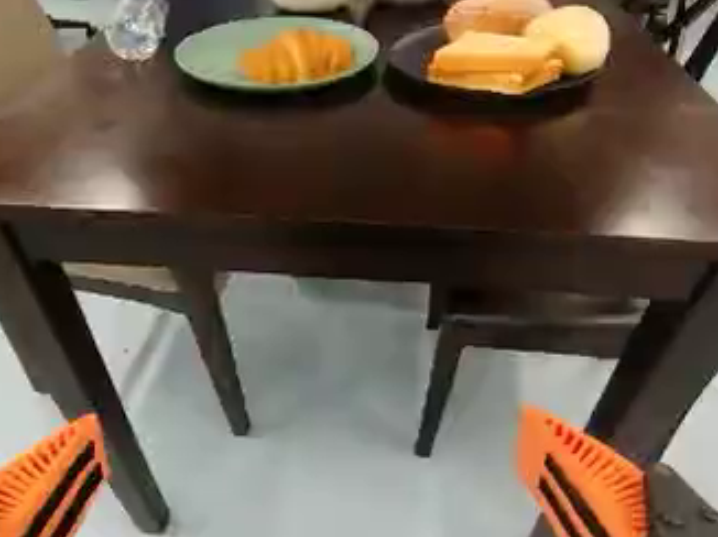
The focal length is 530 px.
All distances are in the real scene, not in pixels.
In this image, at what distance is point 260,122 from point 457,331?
0.43 meters

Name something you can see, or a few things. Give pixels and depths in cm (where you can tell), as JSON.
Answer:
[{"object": "croissant", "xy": [300, 58], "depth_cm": 62.0}, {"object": "green plate", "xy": [219, 71], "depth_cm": 64.4}, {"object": "dark table", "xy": [322, 183], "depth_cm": 46.4}, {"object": "clear plastic vessel", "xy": [137, 20]}, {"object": "black plate", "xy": [412, 71], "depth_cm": 63.9}]

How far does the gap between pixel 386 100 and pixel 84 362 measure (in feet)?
1.53

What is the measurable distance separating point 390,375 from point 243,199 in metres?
0.82

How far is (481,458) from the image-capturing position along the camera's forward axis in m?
1.03

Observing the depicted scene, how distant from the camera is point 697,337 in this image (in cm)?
50.3

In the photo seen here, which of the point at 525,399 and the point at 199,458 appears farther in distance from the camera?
the point at 525,399

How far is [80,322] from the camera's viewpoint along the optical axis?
0.59 m

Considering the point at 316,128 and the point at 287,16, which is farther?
the point at 287,16

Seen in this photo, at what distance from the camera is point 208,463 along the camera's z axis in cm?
99.9

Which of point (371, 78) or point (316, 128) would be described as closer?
point (316, 128)

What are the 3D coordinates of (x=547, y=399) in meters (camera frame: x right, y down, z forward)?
(0.400, 0.283, 1.146)

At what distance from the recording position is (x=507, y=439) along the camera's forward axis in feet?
3.51

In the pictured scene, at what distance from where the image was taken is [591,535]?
0.14 metres

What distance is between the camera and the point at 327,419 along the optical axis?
42.89 inches

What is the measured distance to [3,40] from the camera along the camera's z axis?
0.92 metres

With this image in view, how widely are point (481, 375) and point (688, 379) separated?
2.179 feet

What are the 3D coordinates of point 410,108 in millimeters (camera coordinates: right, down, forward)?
(53, -169, 586)
